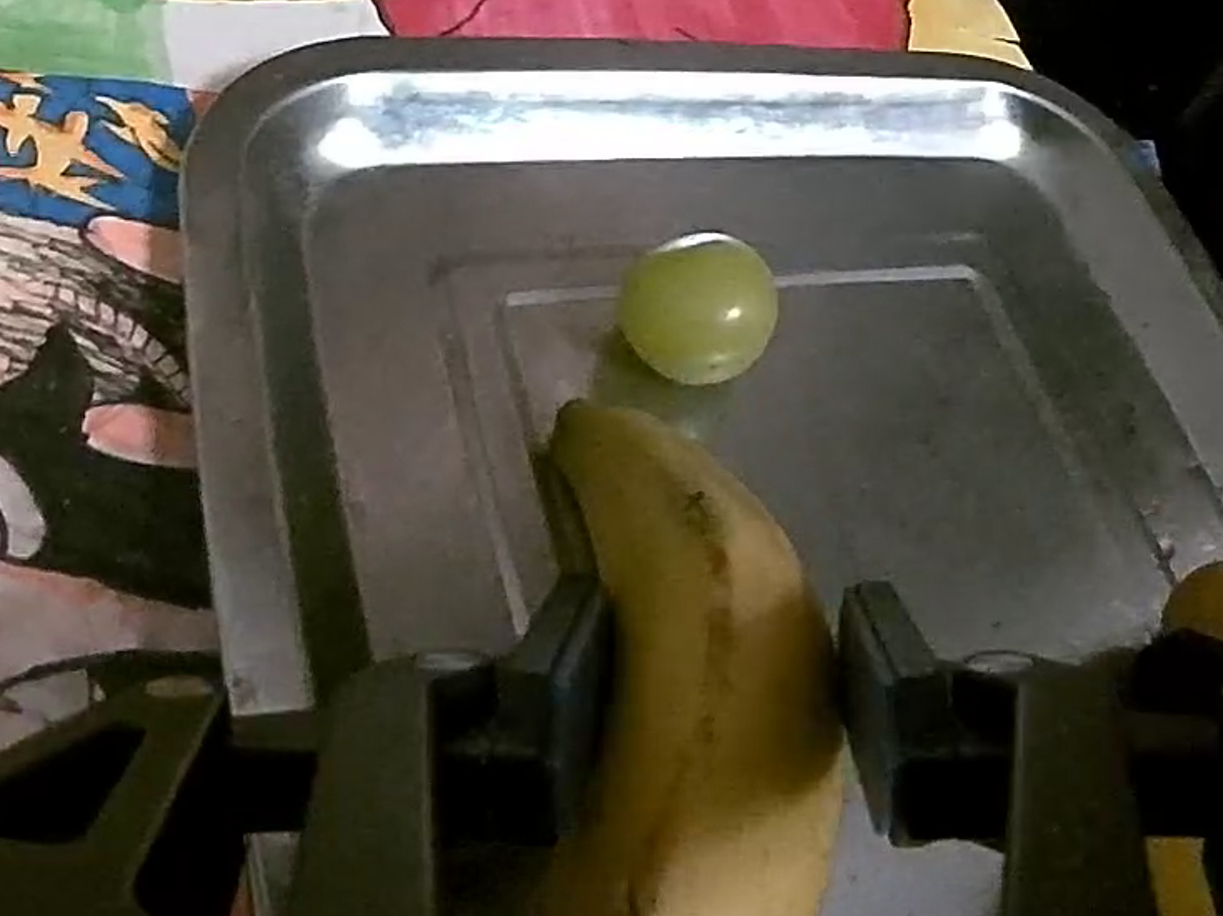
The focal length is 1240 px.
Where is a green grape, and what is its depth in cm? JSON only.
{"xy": [695, 305], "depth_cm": 20.0}
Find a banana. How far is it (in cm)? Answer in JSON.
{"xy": [705, 831], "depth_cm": 11.8}
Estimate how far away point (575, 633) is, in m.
0.127
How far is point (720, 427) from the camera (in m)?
0.206
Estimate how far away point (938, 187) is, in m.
0.265
